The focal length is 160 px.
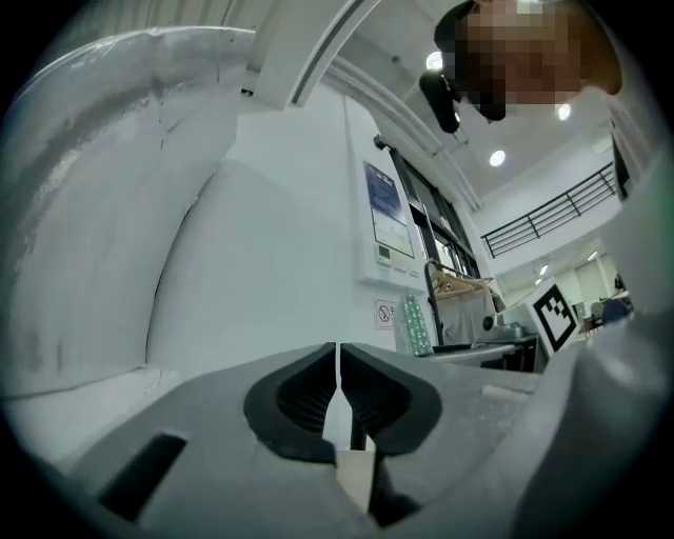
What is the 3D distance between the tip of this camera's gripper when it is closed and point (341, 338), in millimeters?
401

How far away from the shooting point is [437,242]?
2.162 metres

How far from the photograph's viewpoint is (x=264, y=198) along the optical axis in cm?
48.8

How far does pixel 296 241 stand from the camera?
0.505 metres

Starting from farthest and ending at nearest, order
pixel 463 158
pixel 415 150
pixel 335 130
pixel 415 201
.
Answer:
1. pixel 463 158
2. pixel 415 150
3. pixel 415 201
4. pixel 335 130

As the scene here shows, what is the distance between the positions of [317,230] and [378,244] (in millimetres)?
274

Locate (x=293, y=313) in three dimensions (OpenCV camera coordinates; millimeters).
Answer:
(-124, 129, 422)

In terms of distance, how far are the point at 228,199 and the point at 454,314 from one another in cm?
137.9

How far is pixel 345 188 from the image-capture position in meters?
0.763

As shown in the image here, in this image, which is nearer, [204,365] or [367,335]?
[204,365]

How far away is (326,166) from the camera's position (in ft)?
2.442

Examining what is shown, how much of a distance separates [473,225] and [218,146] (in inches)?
217.60

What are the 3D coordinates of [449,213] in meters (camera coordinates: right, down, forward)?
(2.791, -1.347, 3.419)

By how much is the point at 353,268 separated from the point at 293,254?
236mm

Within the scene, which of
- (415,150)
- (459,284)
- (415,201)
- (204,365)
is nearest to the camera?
(204,365)

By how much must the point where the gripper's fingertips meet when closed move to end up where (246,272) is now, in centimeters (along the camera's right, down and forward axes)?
(-24.9, -3.9, 27.7)

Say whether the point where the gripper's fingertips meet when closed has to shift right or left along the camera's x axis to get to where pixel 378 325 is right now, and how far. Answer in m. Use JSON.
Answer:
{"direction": "right", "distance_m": 0.146}

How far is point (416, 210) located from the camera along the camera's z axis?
1.852m

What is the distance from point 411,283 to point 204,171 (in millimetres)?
859

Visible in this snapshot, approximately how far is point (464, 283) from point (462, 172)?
16.487ft

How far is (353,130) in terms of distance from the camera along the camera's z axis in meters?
1.131

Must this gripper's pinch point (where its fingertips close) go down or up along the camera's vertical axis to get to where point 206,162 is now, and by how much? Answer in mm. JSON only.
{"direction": "up", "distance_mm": 312}

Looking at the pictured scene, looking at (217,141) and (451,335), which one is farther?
(451,335)

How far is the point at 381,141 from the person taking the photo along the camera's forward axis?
1.210 metres

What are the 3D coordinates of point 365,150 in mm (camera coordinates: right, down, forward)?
(215, -902, 1058)

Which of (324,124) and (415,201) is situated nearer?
(324,124)

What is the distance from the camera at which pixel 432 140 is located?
271.9 centimetres
